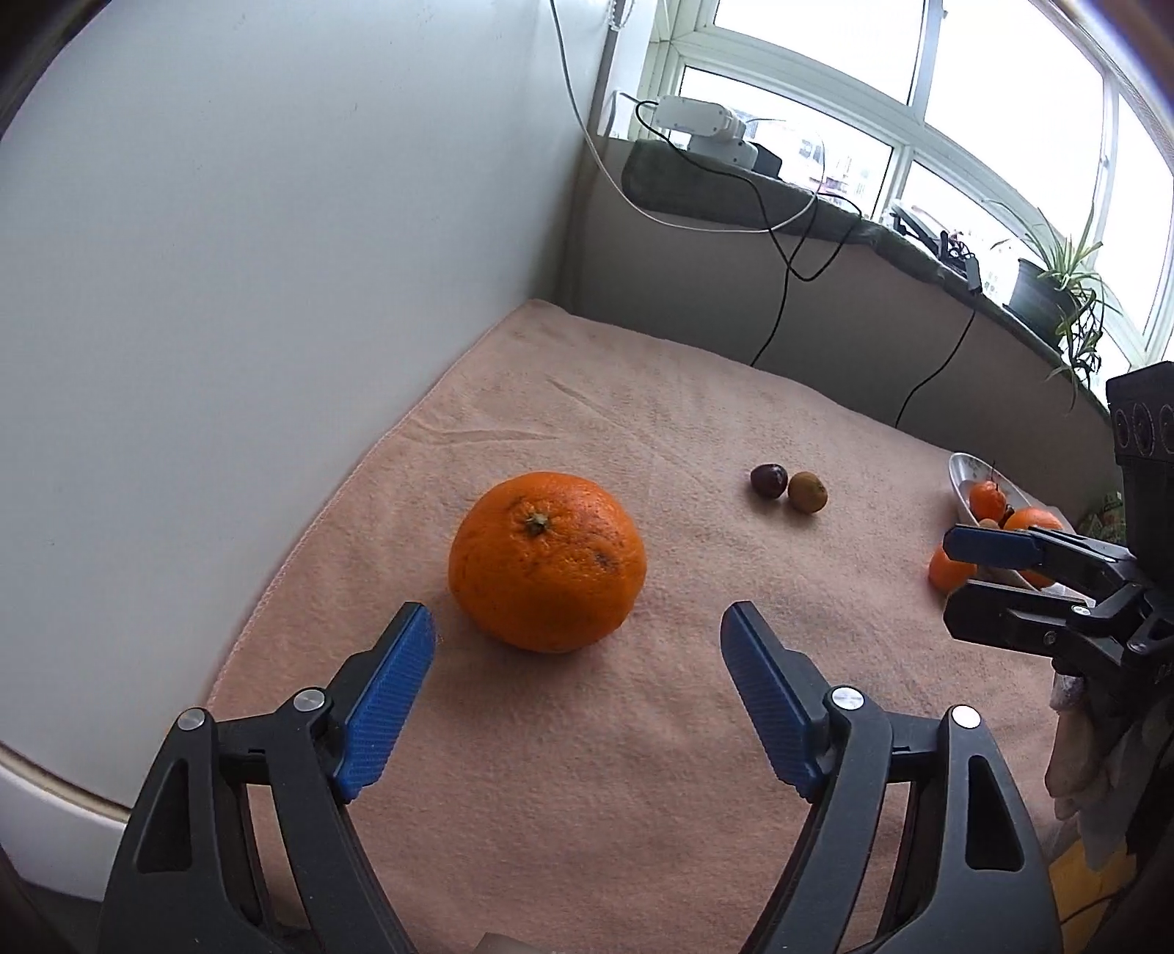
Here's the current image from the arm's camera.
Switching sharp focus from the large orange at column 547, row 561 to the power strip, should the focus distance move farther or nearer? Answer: farther
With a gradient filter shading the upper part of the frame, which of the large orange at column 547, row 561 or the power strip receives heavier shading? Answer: the power strip
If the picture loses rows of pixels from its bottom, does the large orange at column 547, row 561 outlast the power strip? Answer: no
